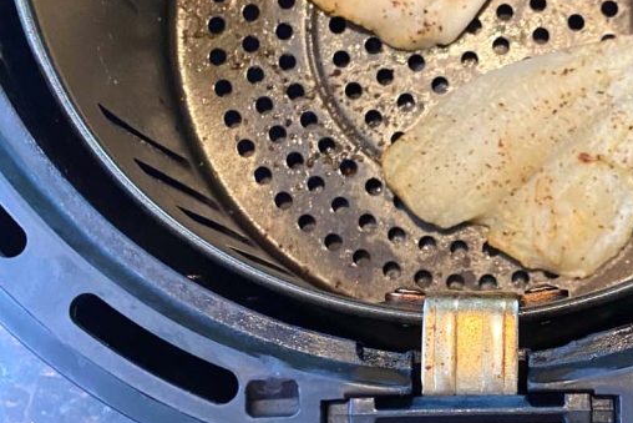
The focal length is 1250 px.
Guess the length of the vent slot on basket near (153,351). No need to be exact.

Looks like 43mm.

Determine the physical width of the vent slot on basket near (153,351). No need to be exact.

My estimate is 9mm.

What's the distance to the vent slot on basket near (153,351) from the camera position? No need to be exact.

It's about 291mm away.

